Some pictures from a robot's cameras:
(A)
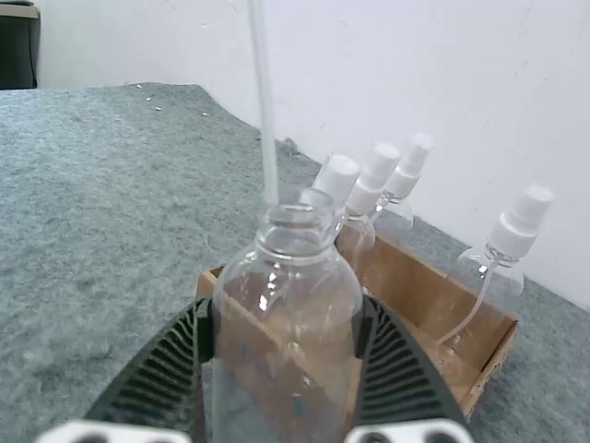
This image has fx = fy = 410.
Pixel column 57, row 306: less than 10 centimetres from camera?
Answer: No.
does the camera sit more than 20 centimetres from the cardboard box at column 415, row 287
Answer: Yes.
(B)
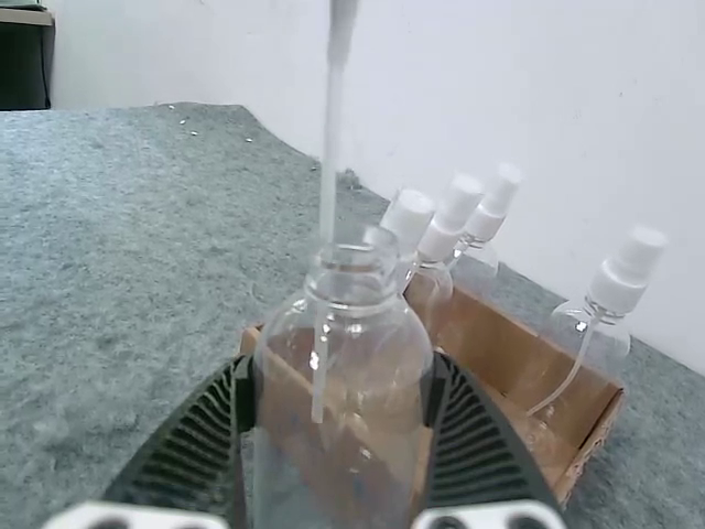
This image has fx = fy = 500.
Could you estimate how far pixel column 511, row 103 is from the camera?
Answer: About 46.6 centimetres.
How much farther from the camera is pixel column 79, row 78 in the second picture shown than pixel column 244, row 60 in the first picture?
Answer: 40.8 centimetres.
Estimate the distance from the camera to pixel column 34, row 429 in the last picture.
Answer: About 23.9 centimetres.
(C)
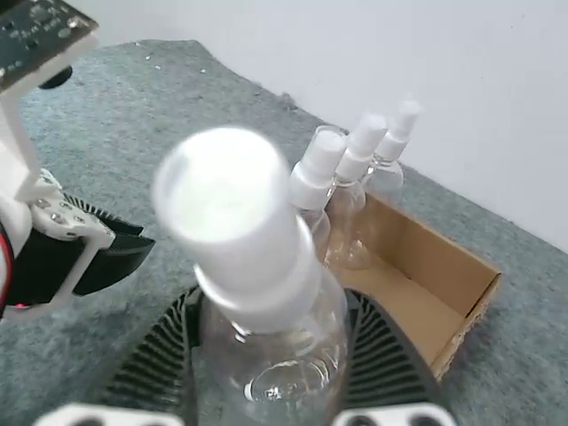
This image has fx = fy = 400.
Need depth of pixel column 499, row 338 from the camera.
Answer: About 30.9 centimetres.
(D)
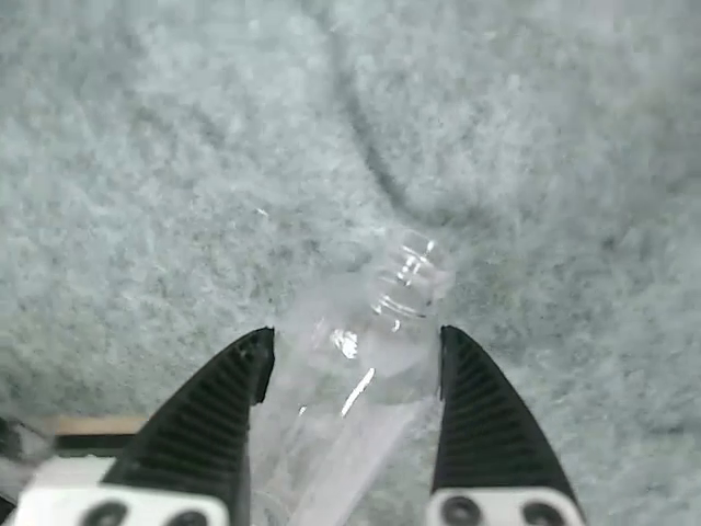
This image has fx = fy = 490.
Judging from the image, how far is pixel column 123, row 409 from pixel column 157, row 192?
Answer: About 8.4 centimetres.
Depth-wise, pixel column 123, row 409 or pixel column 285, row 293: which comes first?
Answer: Pixel column 285, row 293.
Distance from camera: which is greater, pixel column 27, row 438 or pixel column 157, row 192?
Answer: Pixel column 27, row 438.
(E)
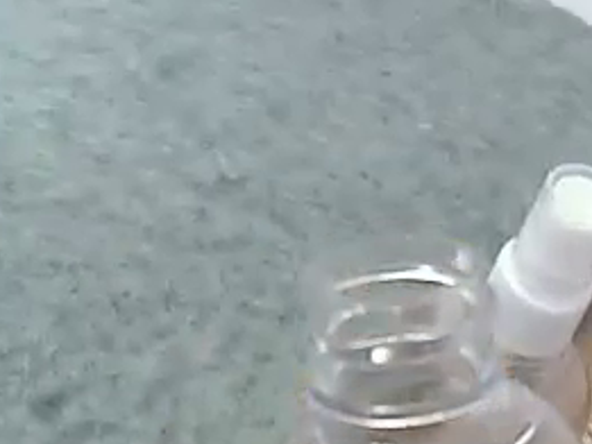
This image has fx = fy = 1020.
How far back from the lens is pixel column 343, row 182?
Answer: About 44.0 centimetres.
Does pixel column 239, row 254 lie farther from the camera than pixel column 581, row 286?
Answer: Yes.
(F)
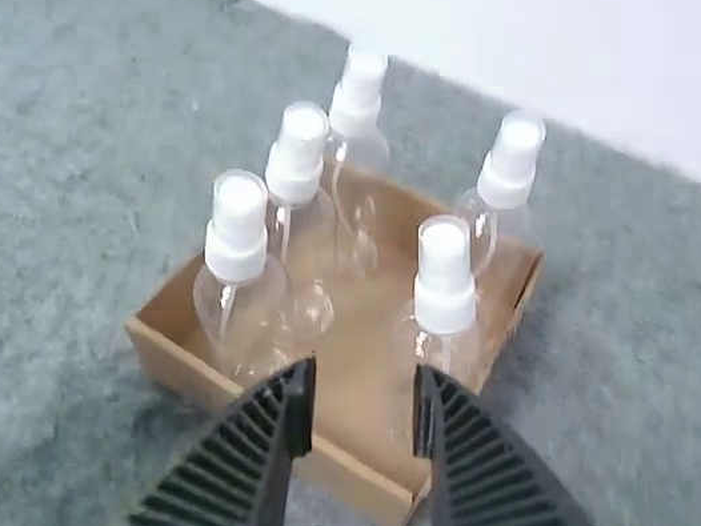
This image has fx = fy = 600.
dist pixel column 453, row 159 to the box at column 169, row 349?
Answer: About 25.7 centimetres.
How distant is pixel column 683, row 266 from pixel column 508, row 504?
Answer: About 35.3 centimetres.
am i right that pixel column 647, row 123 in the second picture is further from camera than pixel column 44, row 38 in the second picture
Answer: No.
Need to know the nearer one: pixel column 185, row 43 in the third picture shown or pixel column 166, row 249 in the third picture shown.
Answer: Pixel column 166, row 249 in the third picture shown.
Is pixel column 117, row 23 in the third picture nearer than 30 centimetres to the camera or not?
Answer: No.
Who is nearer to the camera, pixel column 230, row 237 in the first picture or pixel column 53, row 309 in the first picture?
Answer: Pixel column 53, row 309 in the first picture.
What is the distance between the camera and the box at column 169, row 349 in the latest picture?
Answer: About 28.3 centimetres.
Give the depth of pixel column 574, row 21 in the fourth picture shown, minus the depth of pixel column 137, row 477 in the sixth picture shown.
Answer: -18.7 centimetres.
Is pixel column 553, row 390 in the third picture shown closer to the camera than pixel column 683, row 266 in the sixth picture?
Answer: Yes.
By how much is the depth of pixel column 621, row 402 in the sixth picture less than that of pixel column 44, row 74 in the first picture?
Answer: 79.6 centimetres.
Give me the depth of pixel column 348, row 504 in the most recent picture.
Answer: About 28.9 centimetres.
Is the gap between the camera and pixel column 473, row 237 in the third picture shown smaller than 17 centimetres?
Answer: No.
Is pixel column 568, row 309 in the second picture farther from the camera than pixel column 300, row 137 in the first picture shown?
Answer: No.
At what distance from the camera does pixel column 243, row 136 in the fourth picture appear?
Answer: About 12.7 centimetres.
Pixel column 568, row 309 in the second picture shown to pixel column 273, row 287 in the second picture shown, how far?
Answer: About 21.4 centimetres.
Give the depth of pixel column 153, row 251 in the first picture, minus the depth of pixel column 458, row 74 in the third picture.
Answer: -8.9 centimetres.
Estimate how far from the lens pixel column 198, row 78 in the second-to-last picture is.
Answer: About 49.6 centimetres.
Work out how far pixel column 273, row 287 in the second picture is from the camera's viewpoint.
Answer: About 38.1 centimetres.
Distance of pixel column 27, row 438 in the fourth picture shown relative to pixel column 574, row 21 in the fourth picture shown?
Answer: About 21.9 centimetres.
